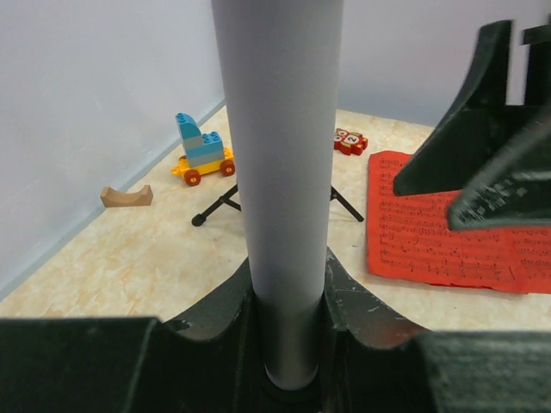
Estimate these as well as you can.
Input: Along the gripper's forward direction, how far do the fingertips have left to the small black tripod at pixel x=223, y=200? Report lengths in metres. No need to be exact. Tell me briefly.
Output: Looks like 0.29 meters.
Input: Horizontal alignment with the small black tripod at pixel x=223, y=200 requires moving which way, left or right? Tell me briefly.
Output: Left, that's it.
